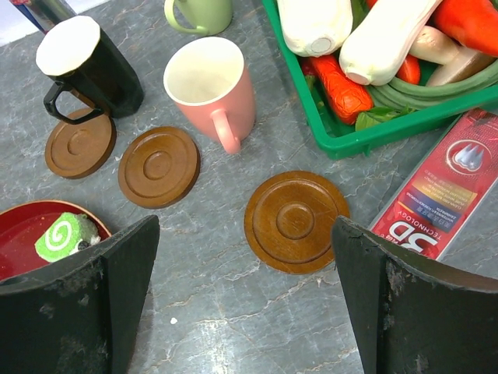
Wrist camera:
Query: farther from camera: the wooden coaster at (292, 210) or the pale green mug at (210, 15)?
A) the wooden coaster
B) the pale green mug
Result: B
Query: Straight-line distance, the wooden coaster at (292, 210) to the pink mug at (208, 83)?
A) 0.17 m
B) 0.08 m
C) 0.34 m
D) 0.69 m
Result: A
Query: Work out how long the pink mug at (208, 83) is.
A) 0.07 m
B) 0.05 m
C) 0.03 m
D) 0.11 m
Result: D
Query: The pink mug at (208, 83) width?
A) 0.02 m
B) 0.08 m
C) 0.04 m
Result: B
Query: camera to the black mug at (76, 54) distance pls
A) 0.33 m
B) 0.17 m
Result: A
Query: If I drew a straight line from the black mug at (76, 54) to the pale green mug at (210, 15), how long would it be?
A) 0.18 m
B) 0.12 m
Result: A
